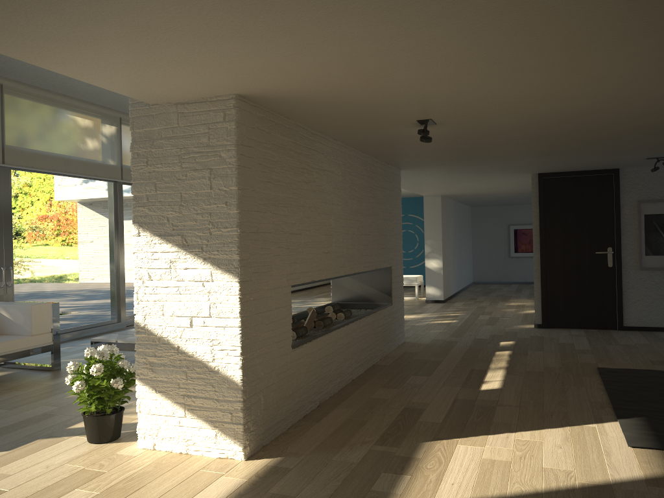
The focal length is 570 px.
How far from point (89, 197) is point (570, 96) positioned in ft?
20.5

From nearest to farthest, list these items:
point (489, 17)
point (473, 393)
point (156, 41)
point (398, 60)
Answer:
point (489, 17), point (156, 41), point (398, 60), point (473, 393)

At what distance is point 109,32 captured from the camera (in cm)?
213

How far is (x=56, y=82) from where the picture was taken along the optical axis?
6.54 meters

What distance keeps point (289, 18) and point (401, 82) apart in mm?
1005

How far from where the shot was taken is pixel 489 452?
309 cm

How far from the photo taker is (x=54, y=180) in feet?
23.1

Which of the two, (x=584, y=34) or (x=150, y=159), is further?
(x=150, y=159)

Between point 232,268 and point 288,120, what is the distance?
1.14 m

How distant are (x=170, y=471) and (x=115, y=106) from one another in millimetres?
6012

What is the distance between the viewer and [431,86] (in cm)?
301

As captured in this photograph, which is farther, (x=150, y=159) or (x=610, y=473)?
(x=150, y=159)

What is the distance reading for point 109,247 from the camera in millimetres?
7897

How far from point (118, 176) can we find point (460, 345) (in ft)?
16.8

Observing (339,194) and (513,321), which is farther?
(513,321)

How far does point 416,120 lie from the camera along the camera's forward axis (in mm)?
3842

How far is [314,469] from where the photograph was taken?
2.93 m

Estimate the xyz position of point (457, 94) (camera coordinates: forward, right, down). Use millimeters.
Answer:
(3194, 697, -814)

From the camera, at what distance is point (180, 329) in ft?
10.5

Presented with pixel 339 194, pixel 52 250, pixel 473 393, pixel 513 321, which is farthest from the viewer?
pixel 513 321

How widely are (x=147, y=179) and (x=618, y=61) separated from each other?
249 centimetres

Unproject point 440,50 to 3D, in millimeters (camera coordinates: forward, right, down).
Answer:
(2439, 461, -809)

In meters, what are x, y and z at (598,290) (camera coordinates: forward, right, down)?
(7.03, 3.26, 0.59)
